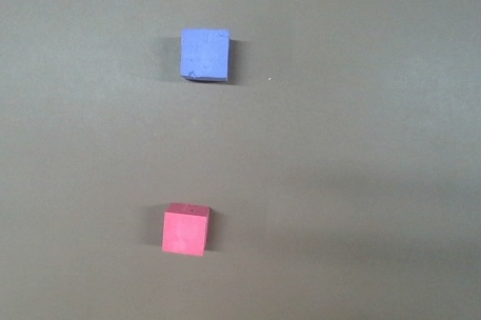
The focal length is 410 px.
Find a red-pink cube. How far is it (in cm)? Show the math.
Pixel: (184, 227)
Endpoints: (163, 226), (207, 231)
Apparent span = √((207 − 163)² + (231 − 226)²) = 44 px
Real span ≈ 6.2 cm
Distance = focal length × real span / apparent span = 410 × 6.2 / 44 = 57.8 cm
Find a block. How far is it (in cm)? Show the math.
Pixel: (203, 45)
Endpoints: (203, 80), (205, 30)
Apparent span = √((205 − 203)² + (80 − 30)²) = 50 px
Real span ≈ 6.2 cm
Distance = focal length × real span / apparent span = 410 × 6.2 / 50 = 50.8 cm
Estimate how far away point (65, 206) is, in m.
0.64
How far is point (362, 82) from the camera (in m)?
0.57
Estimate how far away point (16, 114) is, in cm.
61.3
